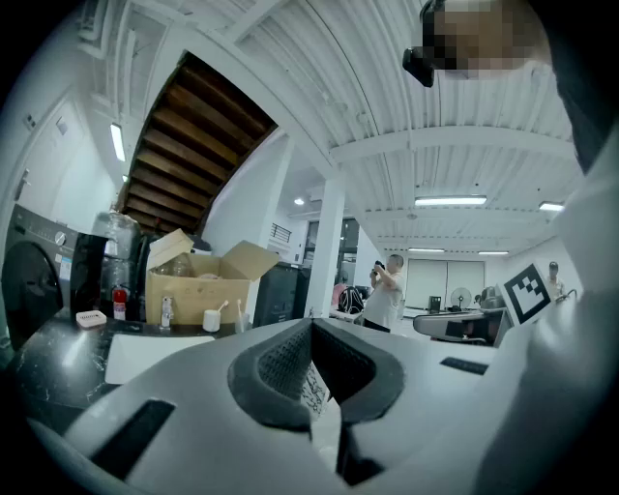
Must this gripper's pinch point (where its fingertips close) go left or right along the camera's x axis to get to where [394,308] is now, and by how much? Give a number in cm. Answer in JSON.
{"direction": "right", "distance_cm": 102.8}

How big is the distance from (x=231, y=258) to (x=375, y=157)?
2.150m

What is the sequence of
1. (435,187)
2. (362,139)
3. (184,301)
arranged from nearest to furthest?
(184,301) < (362,139) < (435,187)

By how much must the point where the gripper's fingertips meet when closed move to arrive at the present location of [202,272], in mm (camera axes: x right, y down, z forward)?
(-897, 159, 926)

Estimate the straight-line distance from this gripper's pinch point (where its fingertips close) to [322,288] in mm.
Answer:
1648

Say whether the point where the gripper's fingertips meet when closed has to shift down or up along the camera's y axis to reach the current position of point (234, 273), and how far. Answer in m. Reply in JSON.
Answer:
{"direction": "down", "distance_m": 0.142}

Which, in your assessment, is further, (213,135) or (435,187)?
(435,187)

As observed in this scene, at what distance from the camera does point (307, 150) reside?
5.170 ft

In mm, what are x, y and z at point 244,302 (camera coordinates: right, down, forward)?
(-404, 340, 813)

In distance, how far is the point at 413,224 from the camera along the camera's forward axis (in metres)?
3.473

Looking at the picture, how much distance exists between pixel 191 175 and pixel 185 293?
1.774 meters

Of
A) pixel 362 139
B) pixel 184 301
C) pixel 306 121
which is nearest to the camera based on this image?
pixel 184 301

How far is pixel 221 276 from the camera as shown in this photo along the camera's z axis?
1126mm

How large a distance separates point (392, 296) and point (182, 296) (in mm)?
1978

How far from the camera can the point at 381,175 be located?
2.083 m

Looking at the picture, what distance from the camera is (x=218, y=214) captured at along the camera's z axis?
6.550ft

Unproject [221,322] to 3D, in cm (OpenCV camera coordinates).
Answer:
(-50.8, 43.2, 69.9)

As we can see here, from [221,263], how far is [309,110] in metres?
1.785

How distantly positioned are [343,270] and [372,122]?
219.52 inches

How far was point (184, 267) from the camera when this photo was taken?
0.764 m

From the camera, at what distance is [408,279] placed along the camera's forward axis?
5.093m

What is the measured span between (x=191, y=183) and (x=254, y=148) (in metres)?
0.948

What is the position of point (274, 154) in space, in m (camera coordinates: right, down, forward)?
(-0.418, -1.060, 1.489)

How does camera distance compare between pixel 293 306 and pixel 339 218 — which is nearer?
pixel 293 306

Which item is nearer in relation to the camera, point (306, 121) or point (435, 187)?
point (306, 121)

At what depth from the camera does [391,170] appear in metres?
1.917

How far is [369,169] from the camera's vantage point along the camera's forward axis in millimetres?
2020
